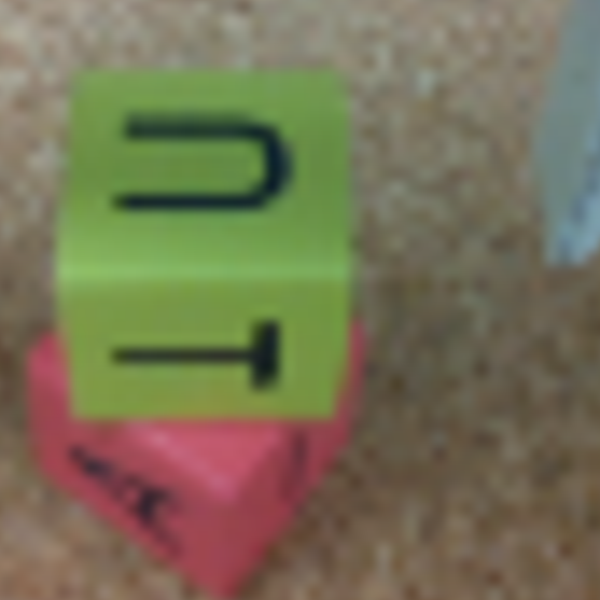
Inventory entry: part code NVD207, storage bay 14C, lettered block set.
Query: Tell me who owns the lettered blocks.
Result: I can't tell who owns them from the photo.
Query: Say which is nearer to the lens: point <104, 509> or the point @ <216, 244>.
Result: It's the point @ <216, 244>.
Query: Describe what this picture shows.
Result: A green block with the black letters U and T on it sits over a pinkish-red block on a speckled brown surface, with part of a pale greyish object at the right edge.
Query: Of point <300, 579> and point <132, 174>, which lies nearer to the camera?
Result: Point <132, 174>, I think.
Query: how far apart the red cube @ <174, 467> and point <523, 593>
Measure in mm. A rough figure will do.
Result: 61mm
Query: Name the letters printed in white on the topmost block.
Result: The letters are black, not white: U and T.
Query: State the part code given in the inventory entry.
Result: The part code is NVD207.
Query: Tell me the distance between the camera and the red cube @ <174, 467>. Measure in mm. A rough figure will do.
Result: 194mm.
